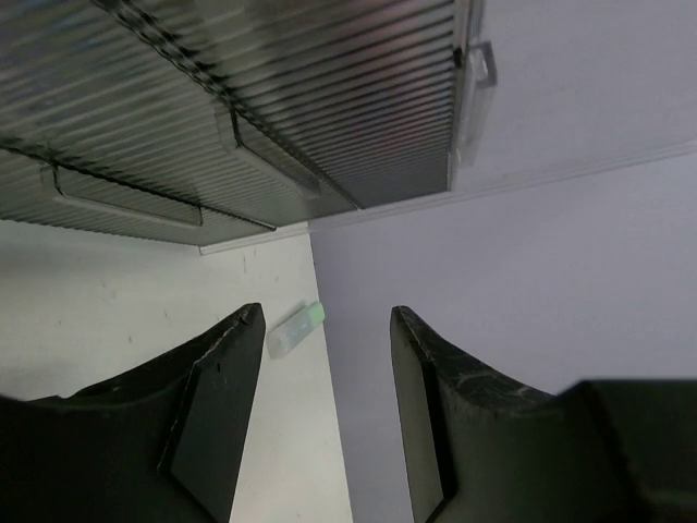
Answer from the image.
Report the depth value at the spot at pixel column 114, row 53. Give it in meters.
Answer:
I'd estimate 0.073 m.
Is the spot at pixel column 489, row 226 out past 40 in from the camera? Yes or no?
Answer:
no
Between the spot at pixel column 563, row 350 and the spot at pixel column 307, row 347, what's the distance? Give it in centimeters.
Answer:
Looks like 30.8 cm.
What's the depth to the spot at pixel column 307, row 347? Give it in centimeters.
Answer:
The camera is 44.0 cm from the spot at pixel column 307, row 347.
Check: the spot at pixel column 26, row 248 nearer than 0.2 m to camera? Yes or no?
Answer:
yes
